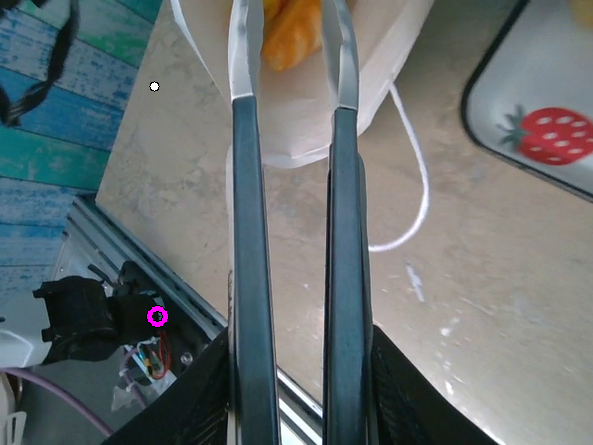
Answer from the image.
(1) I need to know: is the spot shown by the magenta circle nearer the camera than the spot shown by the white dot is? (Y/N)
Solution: Y
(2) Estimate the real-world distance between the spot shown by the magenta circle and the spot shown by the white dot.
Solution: 34.3 cm
